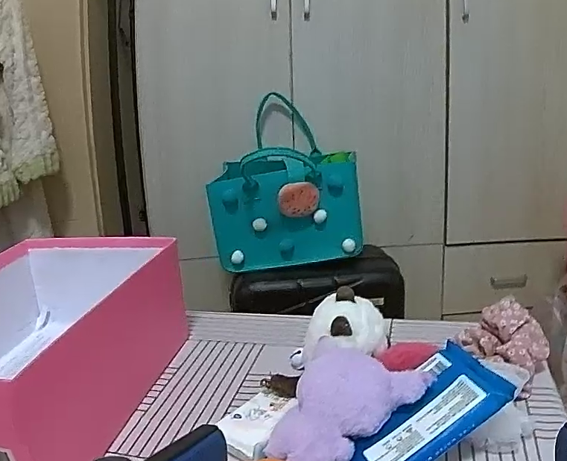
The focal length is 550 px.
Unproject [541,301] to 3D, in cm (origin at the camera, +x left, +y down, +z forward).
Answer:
(-66.1, 17.5, 131.6)

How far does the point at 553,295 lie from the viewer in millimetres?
1290

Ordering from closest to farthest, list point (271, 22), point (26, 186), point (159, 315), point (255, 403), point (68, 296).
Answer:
point (255, 403) → point (159, 315) → point (68, 296) → point (271, 22) → point (26, 186)

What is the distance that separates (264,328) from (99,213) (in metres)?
0.947

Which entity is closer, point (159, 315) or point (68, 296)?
point (159, 315)

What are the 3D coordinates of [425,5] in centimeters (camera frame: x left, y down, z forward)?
(-29.8, -51.8, 116.3)

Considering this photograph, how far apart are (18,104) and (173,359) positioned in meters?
0.924

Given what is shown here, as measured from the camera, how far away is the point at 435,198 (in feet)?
4.201

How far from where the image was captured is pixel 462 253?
1.318 metres

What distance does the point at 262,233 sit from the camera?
3.671 ft

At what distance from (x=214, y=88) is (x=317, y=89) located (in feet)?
0.755

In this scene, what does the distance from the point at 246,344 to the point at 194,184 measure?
75.4 cm

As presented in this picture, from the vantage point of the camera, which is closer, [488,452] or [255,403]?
[488,452]

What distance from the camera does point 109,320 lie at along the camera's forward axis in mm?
423

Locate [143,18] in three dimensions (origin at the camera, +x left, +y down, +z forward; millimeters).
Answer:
(330, -481, 1172)

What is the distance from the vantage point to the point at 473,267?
132.8 centimetres

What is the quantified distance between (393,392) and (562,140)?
3.646 feet

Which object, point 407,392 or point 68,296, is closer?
point 407,392

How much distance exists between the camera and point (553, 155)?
4.085ft

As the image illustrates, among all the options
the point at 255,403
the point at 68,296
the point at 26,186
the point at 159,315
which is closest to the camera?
the point at 255,403

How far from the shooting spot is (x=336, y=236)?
1.126 meters

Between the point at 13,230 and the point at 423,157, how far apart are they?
1.026 m

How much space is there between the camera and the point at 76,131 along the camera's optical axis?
1.352 metres
